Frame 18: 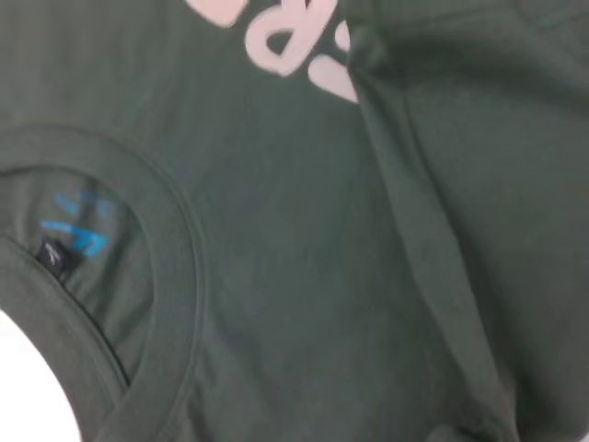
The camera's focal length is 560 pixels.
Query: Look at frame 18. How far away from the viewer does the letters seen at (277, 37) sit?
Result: 10.5 inches
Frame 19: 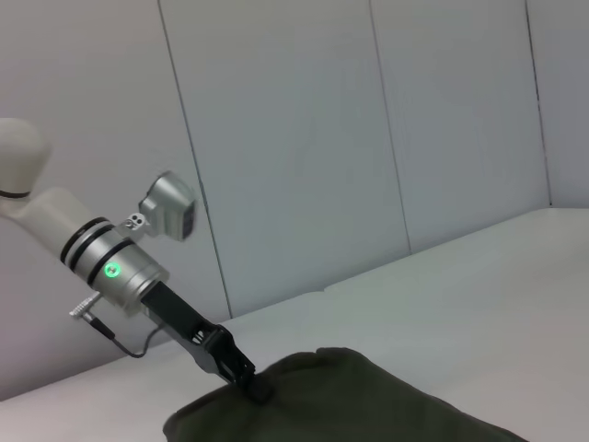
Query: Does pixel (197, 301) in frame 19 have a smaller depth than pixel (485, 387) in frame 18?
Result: no
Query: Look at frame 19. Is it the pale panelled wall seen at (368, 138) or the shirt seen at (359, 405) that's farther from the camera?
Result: the pale panelled wall
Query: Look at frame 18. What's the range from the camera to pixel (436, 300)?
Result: 9.2 inches
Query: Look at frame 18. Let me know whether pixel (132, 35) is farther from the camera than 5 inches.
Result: yes
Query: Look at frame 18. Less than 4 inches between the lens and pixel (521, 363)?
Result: no
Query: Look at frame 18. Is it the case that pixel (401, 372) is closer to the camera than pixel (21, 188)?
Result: yes
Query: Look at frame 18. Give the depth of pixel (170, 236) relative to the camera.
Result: 10.3 inches
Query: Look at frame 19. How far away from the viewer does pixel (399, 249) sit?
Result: 42.3 inches
